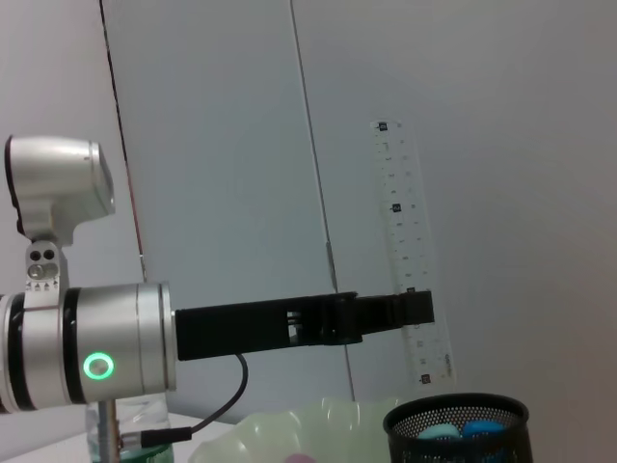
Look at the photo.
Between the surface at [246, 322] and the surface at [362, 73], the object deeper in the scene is the surface at [362, 73].
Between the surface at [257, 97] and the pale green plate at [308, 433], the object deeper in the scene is the surface at [257, 97].
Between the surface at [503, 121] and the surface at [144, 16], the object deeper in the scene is the surface at [144, 16].
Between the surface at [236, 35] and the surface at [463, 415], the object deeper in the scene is the surface at [236, 35].
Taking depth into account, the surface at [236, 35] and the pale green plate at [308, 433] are 43.7 centimetres apart.
